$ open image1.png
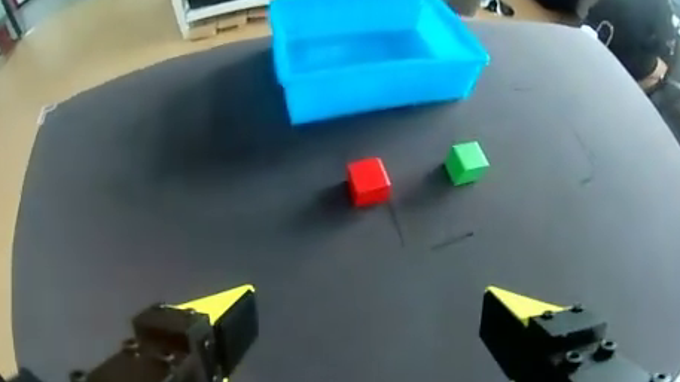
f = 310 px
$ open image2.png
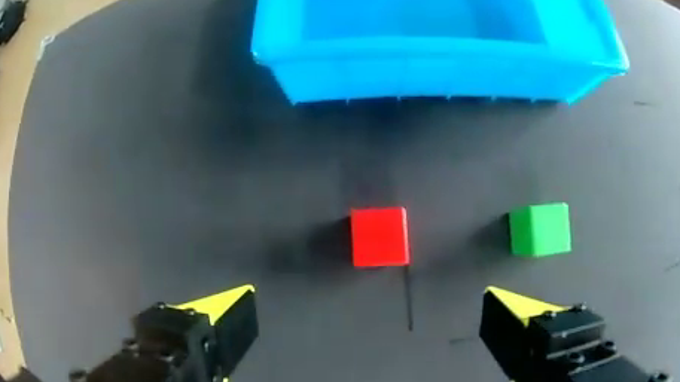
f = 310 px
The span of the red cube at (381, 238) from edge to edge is 31 millimetres.
